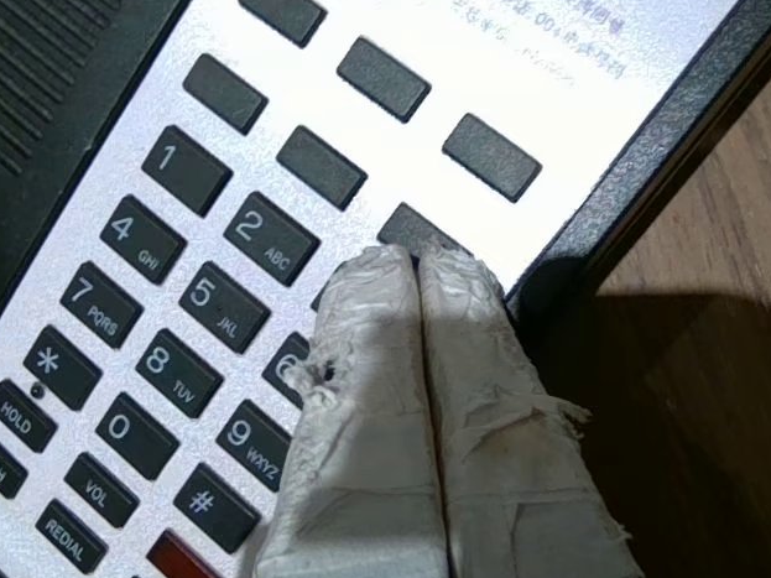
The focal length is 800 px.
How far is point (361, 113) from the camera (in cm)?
13.7
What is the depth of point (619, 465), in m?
0.162
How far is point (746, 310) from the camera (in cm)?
15.4
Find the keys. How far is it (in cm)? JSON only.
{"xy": [194, 306], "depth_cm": 14.7}
